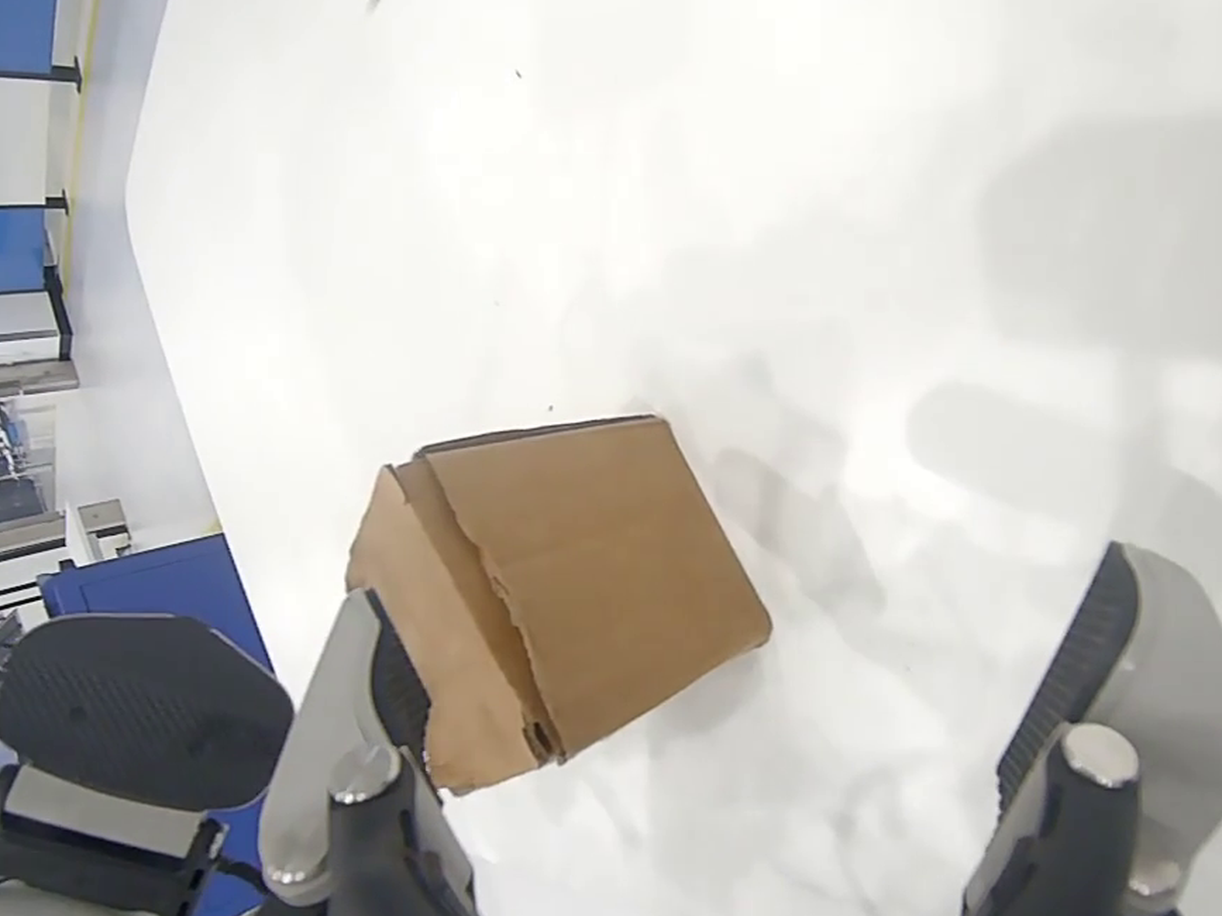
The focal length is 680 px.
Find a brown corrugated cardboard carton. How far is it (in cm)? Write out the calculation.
Pixel: (556, 579)
Endpoints: (486, 436), (614, 729)
Size in pixels = √((614 - 486)² + (729 - 436)²) = 320 px
Real size ≈ 7.8 cm
Distance from the camera = focal length · real size / size in pixels = 680 · 7.8 / 320 = 16.6 cm
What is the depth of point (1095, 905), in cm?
6.7
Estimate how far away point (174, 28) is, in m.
0.41
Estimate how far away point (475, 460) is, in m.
0.16
